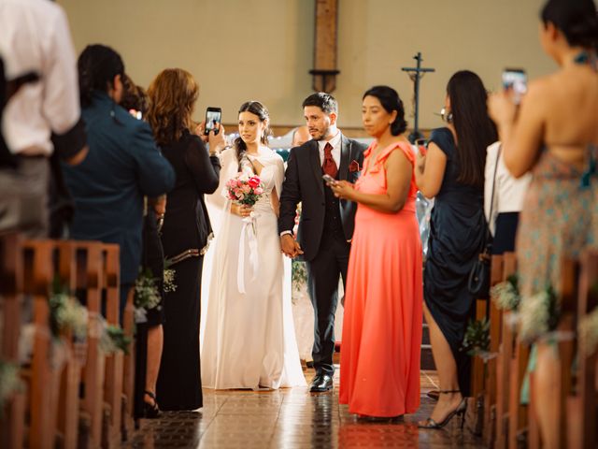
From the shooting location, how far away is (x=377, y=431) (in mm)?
5066

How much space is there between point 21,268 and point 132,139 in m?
1.49

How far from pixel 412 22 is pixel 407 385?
8.66 meters

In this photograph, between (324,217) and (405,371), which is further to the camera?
(324,217)

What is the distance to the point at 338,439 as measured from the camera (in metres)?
4.82

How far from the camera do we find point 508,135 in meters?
3.58

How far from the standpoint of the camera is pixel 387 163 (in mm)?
5410

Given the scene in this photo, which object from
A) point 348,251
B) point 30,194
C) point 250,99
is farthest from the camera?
point 250,99

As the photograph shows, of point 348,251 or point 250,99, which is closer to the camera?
point 348,251

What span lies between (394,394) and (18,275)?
109 inches

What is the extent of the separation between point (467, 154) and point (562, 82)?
5.81 feet

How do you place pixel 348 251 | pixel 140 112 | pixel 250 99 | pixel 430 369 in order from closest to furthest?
pixel 140 112 < pixel 348 251 < pixel 430 369 < pixel 250 99

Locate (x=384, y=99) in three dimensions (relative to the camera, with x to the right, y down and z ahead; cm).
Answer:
(45, -66, 552)

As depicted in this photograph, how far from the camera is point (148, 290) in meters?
4.80

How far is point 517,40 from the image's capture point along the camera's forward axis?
13.3 metres

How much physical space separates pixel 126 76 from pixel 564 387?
2417 millimetres

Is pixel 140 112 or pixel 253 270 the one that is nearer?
pixel 140 112

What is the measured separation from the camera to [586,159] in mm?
3424

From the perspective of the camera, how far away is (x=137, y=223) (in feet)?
14.8

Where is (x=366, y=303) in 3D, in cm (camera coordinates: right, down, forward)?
(35, 41, 541)

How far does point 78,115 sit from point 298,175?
3017 millimetres

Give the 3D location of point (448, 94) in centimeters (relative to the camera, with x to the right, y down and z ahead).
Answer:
(75, -65, 523)

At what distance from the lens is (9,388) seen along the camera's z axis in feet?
9.04
